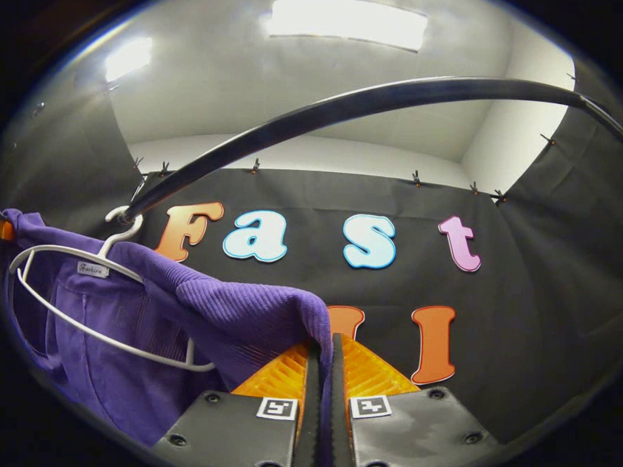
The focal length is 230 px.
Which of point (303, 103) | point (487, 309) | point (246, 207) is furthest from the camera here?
point (303, 103)

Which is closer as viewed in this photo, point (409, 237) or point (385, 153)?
point (409, 237)

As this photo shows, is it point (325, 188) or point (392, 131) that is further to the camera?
point (392, 131)

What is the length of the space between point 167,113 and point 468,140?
3.210 meters

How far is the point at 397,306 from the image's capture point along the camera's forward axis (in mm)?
647

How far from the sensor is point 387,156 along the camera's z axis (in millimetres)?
1870

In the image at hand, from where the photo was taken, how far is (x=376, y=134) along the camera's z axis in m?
1.946

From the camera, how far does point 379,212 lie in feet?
2.980

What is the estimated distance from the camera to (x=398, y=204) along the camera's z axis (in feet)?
3.101

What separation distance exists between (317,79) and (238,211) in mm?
1535

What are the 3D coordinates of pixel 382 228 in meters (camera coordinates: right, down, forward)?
(0.278, -0.023, 0.852)

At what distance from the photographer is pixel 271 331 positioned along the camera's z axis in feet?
0.469

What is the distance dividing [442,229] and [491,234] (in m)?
0.301

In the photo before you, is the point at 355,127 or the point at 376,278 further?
the point at 355,127

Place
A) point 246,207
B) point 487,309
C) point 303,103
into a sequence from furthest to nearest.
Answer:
point 303,103, point 246,207, point 487,309

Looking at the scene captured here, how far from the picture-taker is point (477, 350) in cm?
51.2

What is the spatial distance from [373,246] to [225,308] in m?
0.711

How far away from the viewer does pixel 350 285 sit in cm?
70.2

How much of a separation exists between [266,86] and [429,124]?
5.196ft

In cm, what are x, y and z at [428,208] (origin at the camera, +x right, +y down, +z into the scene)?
(53.8, -13.5, 93.0)

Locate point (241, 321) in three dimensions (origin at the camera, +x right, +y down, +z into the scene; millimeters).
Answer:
(-50, 71, 144)

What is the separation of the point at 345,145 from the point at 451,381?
6.835ft

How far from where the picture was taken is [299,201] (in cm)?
94.7
